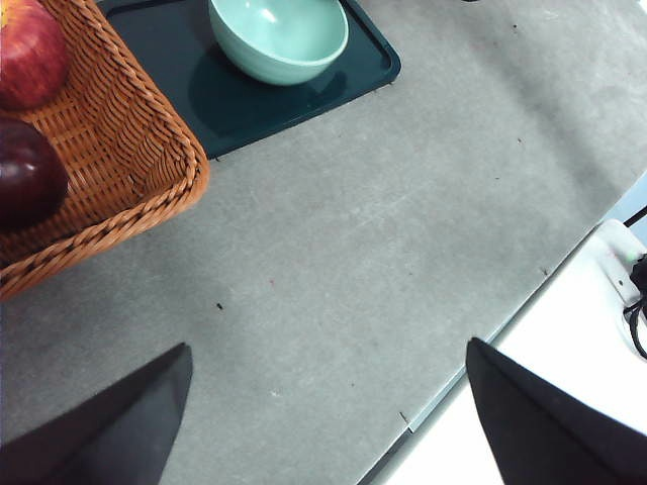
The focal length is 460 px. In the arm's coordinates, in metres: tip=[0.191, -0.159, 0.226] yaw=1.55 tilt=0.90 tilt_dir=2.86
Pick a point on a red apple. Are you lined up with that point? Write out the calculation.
Red apple: pixel (32, 171)
Going straight down, the gripper lands at: (231, 438)
Error right in the picture: about -0.132 m
Error up in the picture: about 0.123 m
Picture right, in the arm's axes = (cos(yaw), sin(yaw)) = (cos(1.55), sin(1.55)) = (0.021, 1.000)
Picture up, in the arm's axes = (-sin(yaw), cos(yaw)) = (-1.000, 0.021)
Move = error right * picture right + error up * picture up = -0.132 * (0.021, 1.000) + 0.123 * (-1.000, 0.021) = (-0.126, -0.129) m
New position = tip + move = (0.191, -0.159) + (-0.126, -0.129) = (0.065, -0.288) m
Length of the move = sqrt((-0.126)^2 + (-0.129)^2) = 0.180 m
Lined up (within 0.02 m)? 0.180 >= 0.02, so no
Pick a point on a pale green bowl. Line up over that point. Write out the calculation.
Pale green bowl: pixel (281, 40)
Going straight down, the gripper lands at: (231, 438)
Error right in the picture: about 0.007 m
Error up in the picture: about 0.347 m
Picture right, in the arm's axes = (cos(yaw), sin(yaw)) = (cos(1.55), sin(1.55)) = (0.021, 1.000)
Picture up, in the arm's axes = (-sin(yaw), cos(yaw)) = (-1.000, 0.021)
Move = error right * picture right + error up * picture up = 0.007 * (0.021, 1.000) + 0.347 * (-1.000, 0.021) = (-0.347, 0.014) m
New position = tip + move = (0.191, -0.159) + (-0.347, 0.014) = (-0.156, -0.145) m
Length of the move = sqrt((-0.347)^2 + 0.014^2) = 0.347 m
Lined up to begin with (within 0.02 m)? 0.347 >= 0.02, so no
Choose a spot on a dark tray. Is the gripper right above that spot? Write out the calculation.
Dark tray: pixel (229, 110)
Going straight down, the gripper lands at: (231, 438)
Error right in the picture: about -0.030 m
Error up in the picture: about 0.256 m
Picture right, in the arm's axes = (cos(yaw), sin(yaw)) = (cos(1.55), sin(1.55)) = (0.021, 1.000)
Picture up, in the arm's axes = (-sin(yaw), cos(yaw)) = (-1.000, 0.021)
Move = error right * picture right + error up * picture up = -0.030 * (0.021, 1.000) + 0.256 * (-1.000, 0.021) = (-0.257, -0.025) m
New position = tip + move = (0.191, -0.159) + (-0.257, -0.025) = (-0.066, -0.184) m
Length of the move = sqrt((-0.257)^2 + (-0.025)^2) = 0.258 m
Lined up (within 0.02 m)? 0.258 >= 0.02, so no
